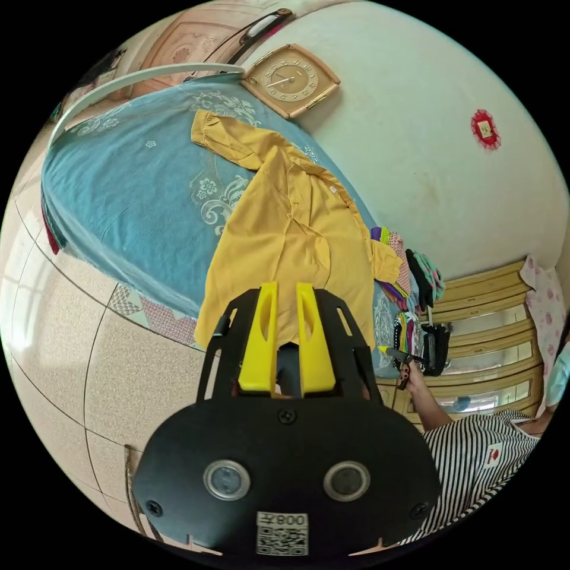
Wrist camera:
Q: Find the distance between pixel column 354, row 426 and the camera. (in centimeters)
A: 4.3
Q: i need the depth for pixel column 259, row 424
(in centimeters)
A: 4.4
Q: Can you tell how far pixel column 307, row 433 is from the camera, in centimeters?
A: 4.2
